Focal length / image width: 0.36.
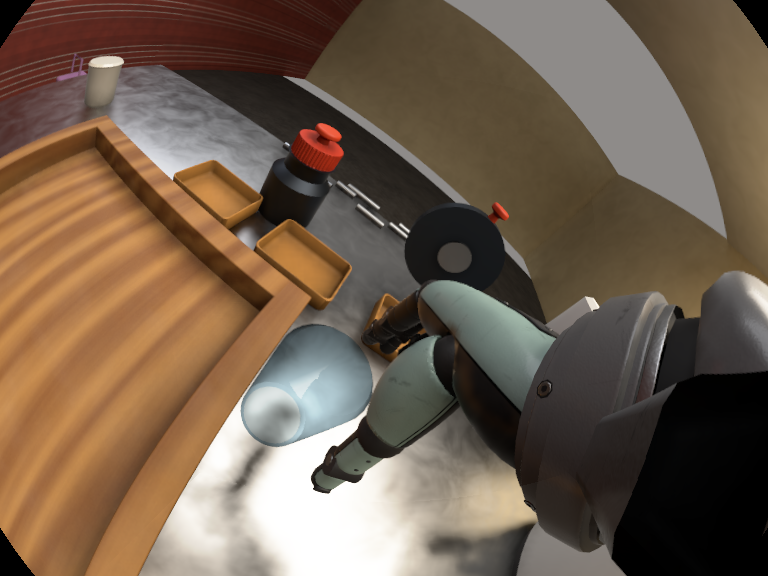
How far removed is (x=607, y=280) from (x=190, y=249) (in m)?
5.29

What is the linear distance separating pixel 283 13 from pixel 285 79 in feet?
5.27

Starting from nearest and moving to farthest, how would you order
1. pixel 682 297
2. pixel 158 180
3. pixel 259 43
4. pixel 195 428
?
pixel 195 428
pixel 158 180
pixel 682 297
pixel 259 43

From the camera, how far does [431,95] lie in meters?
4.87

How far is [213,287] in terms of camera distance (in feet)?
0.79

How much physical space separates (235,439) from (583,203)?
7.44 meters

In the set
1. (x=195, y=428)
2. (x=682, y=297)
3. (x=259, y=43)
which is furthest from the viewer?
(x=259, y=43)

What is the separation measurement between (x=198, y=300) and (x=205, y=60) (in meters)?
4.70

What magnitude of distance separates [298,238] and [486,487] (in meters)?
0.47

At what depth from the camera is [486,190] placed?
5.81 meters

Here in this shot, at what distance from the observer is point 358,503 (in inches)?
8.47

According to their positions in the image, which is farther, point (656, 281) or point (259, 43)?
point (259, 43)

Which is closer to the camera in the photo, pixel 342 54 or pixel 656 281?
pixel 656 281

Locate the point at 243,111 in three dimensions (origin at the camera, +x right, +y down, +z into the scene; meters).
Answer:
(-1.615, -2.029, 2.388)

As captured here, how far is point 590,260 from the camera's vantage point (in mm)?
4249

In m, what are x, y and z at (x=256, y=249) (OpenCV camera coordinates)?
(-0.156, -0.047, 0.307)

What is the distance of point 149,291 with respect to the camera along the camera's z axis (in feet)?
0.62

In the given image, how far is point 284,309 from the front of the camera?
0.24m

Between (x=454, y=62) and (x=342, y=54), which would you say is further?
(x=342, y=54)

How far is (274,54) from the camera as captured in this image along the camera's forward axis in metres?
3.54

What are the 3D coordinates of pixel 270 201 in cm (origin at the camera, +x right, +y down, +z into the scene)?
(-16.5, -12.6, 36.1)

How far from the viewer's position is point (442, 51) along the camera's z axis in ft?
13.80

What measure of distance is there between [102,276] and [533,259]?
7.16 metres
